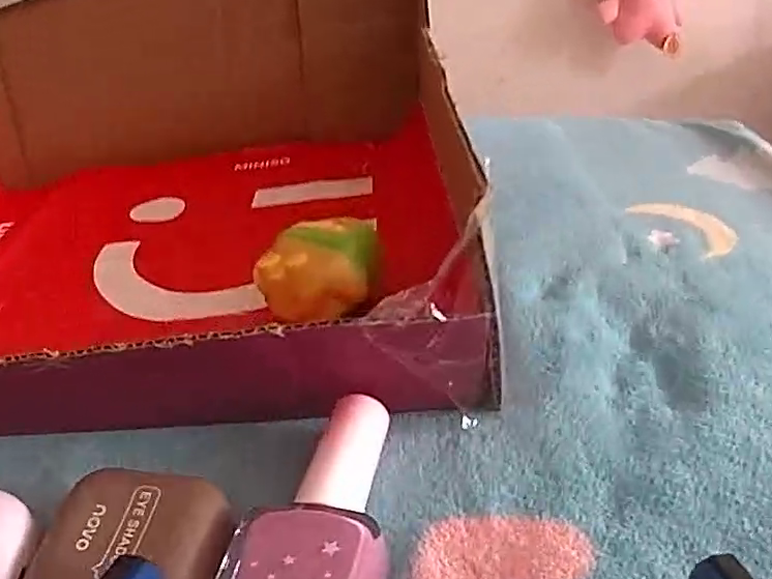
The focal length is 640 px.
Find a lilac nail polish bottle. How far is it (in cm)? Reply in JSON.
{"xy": [304, 569], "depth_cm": 12.9}
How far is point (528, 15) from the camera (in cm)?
104.9
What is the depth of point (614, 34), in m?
1.00
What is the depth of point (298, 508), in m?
0.14
